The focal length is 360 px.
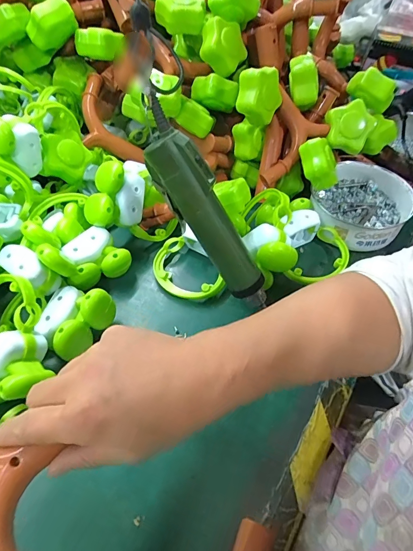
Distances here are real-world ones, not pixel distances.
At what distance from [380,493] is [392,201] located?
0.442 meters

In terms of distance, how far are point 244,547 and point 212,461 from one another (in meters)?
0.078

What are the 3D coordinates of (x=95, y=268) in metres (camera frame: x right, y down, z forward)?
(-0.140, -0.009, 0.446)

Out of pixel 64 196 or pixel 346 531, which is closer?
pixel 346 531

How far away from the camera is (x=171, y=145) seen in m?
0.321

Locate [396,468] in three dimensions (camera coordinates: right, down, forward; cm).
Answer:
(11.1, 11.3, 21.1)

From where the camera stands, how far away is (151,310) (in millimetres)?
455

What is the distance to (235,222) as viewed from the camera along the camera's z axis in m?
0.480

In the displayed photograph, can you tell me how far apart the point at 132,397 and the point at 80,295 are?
23.6 cm

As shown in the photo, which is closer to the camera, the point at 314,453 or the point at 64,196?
the point at 314,453

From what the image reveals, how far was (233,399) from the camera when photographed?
8.73 inches

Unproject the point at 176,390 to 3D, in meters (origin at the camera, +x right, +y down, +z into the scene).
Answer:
(-0.018, 0.068, 0.212)

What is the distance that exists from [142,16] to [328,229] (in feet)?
1.145

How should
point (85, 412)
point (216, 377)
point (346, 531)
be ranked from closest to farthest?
point (85, 412), point (216, 377), point (346, 531)

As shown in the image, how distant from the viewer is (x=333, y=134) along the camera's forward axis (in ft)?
1.599

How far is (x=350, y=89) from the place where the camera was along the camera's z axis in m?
0.528

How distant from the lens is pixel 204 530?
0.325 meters

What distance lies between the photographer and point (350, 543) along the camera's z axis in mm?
253

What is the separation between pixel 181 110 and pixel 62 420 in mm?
425

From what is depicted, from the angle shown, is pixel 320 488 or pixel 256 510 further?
pixel 256 510

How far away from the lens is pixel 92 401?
0.200 m

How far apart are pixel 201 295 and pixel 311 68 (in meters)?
0.330

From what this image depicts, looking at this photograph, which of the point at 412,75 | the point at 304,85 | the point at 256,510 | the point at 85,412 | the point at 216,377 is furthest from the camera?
the point at 412,75
